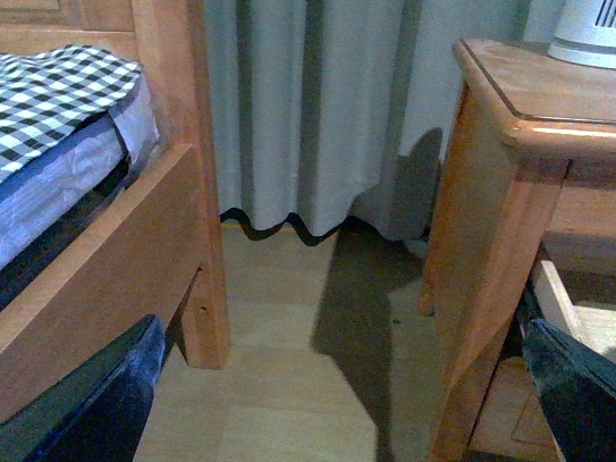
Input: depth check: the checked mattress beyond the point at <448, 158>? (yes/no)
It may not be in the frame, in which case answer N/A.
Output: no
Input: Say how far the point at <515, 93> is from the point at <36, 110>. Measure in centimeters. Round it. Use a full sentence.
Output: From the point at <515, 93> to the point at <36, 110> it is 39 centimeters.
